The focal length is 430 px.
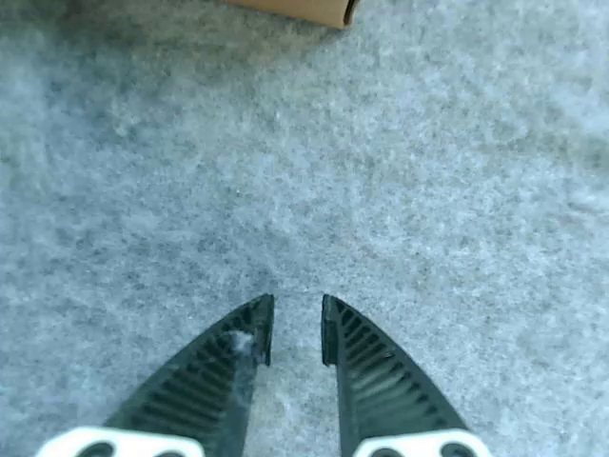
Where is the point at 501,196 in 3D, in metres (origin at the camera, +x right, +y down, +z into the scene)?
(0.061, -0.011, 0.141)

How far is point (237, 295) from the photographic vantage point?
12.9 centimetres

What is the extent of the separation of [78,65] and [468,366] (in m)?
0.152

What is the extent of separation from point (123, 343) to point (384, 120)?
0.105m

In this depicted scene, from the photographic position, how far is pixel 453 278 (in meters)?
0.136

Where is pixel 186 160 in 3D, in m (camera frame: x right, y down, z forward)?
(-0.040, -0.021, 0.131)

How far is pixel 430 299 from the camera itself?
0.443 ft

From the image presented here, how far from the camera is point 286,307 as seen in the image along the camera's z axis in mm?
130

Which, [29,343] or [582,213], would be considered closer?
[29,343]

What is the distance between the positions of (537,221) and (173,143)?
0.390 ft

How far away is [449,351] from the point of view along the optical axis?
0.134 meters

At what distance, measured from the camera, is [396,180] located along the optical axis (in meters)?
0.138

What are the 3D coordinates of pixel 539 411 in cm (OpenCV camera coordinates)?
(7.0, 5.7, 13.5)

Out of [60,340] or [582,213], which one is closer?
[60,340]

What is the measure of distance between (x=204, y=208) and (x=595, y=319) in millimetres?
130

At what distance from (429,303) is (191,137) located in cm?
9.0

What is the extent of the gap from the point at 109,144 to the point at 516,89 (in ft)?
0.434

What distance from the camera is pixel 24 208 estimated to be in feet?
0.410

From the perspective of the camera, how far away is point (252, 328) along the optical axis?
0.335 feet

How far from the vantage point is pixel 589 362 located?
13.8 centimetres
